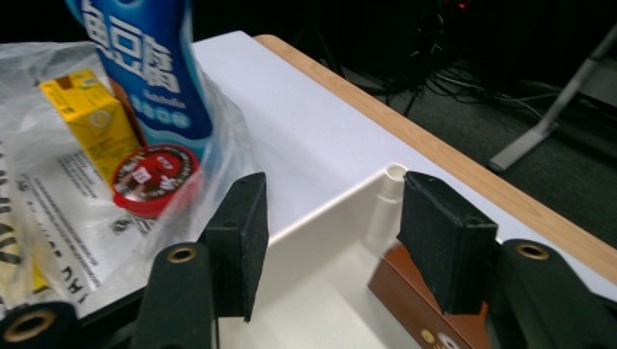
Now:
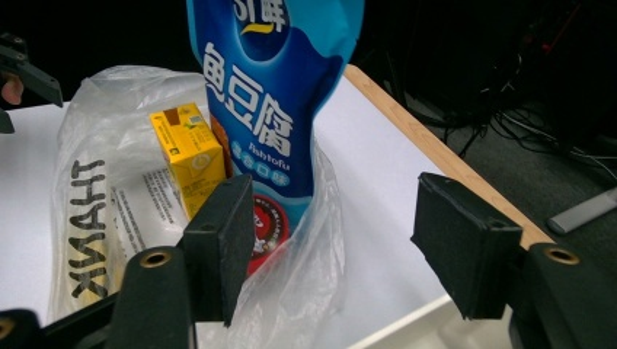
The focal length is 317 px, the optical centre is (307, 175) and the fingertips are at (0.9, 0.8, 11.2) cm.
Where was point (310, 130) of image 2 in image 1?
[187, 56]
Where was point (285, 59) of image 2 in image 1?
out of view
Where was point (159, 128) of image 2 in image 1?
[50, 94]
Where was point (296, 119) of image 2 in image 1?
[172, 49]
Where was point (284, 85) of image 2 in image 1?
[154, 18]
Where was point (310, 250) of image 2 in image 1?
[221, 180]
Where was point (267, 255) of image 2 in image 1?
[178, 190]
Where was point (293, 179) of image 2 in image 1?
[192, 117]
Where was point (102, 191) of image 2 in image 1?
[2, 169]
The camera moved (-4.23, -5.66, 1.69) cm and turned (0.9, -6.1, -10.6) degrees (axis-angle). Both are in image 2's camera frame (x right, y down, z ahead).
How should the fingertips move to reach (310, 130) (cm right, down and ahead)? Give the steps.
Same point in image 1: (187, 56)
Lens distortion: small
With the camera's turn undone = (187, 56) rotated by (-0.9, 6.1, 10.6) degrees = (247, 49)
Disparity in y = 49 - 130 = -81 px
Pixels from centre = 49 - 175 = -126 px
Depth = (focal length × move down - pixels from centre × move ahead) / disparity = (317 × (-5.66) - (-126) × 1.69) / (-81) = (-1794.22 - (-212.94)) / (-81) = -1581.28 / (-81) = 19.5 cm
Right of the camera = (x - centre x) × depth / focal length = (310 - 307) × 19.5 / 317 = 0.2 cm
Down from the camera = (y - centre y) × depth / focal length = (130 - 175) × 19.5 / 317 = -2.8 cm
Offset = (right, down, depth) - fingertips = (0.2, -2.8, 19.5) - (0.9, 0.8, 11.2) = (-0.7, -3.6, 8.3) cm
Would the fingertips close on that exact spot? no
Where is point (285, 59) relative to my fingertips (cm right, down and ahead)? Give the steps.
Same point in image 1: out of view, so can't triangulate
Depth ≈ 19.1 cm
Right of the camera = (x - centre x) × depth / focal length = (285 - 307) × 19.1 / 317 = -1.3 cm
Down from the camera = (y - centre y) × depth / focal length = (59 - 175) × 19.1 / 317 = -7.0 cm
Offset = (right, down, depth) - fingertips = (-1.3, -7.0, 19.1) - (0.9, 0.8, 11.2) = (-2.2, -7.8, 7.9) cm
Would the fingertips close on that exact spot? no
